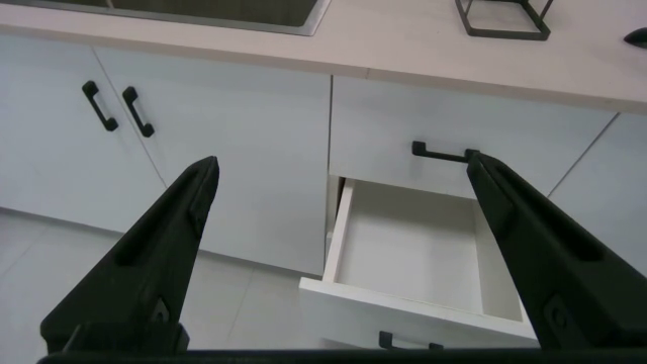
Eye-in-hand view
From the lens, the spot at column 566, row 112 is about 438 mm away.
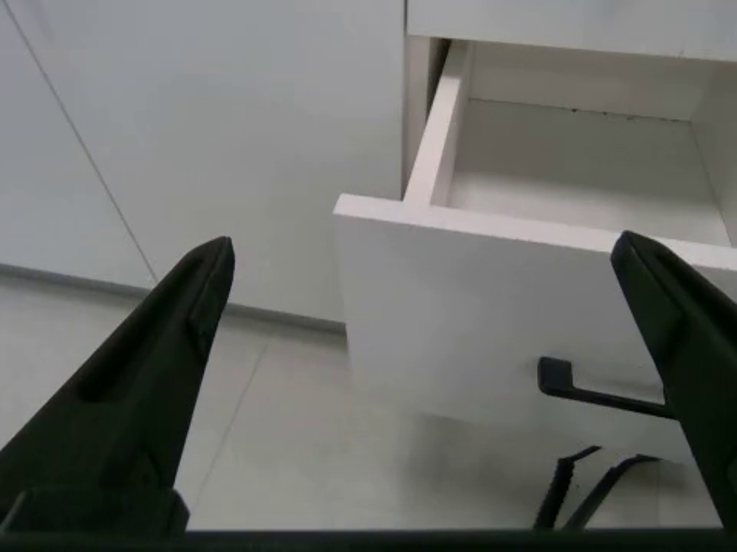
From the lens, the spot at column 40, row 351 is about 884 mm away.
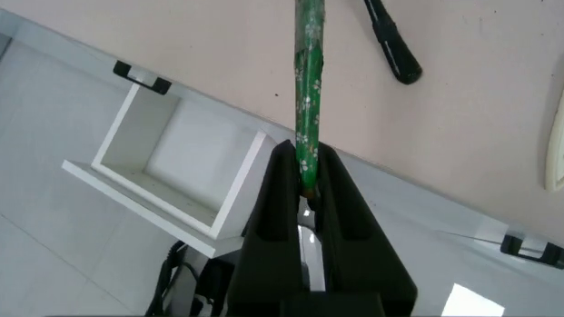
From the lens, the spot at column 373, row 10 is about 233 mm away.
